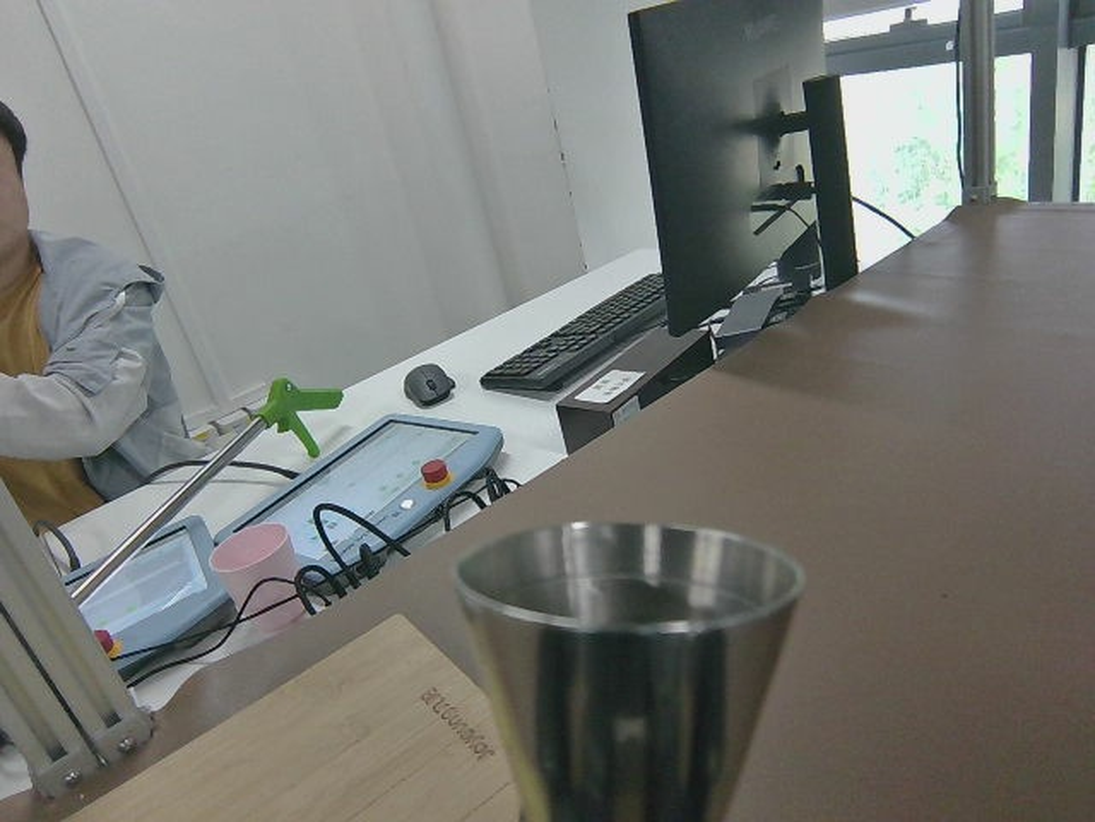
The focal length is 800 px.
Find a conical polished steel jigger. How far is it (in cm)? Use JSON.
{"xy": [627, 667], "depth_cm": 9.5}
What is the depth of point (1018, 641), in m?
0.43
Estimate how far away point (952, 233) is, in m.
1.02
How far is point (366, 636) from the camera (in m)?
0.53
